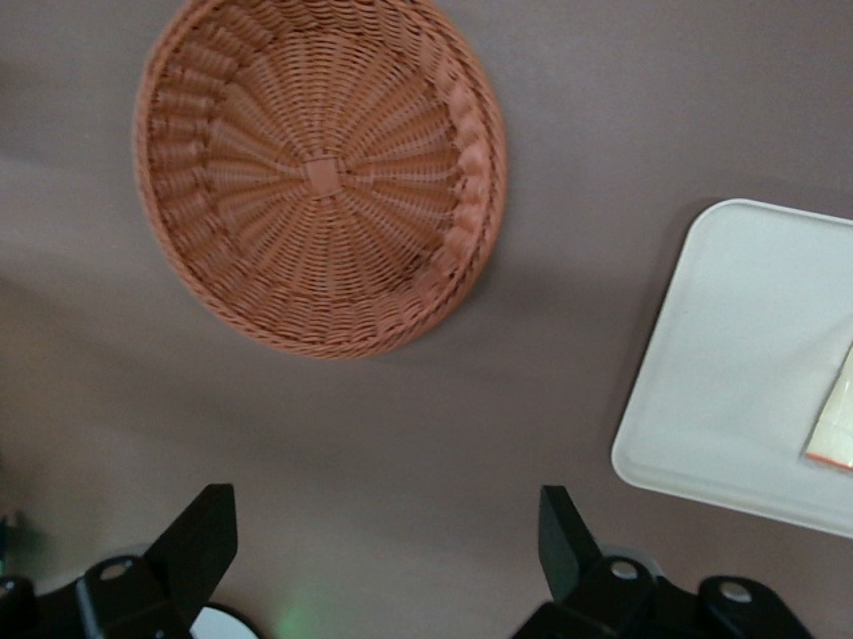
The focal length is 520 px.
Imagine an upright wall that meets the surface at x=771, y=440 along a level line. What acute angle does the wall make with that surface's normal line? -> 0°
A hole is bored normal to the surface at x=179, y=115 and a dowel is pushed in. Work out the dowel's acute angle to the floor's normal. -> 59°
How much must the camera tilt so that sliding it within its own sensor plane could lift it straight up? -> 71°
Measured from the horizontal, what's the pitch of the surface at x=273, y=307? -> 58°
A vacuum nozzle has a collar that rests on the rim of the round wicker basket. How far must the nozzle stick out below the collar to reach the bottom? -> 47 millimetres
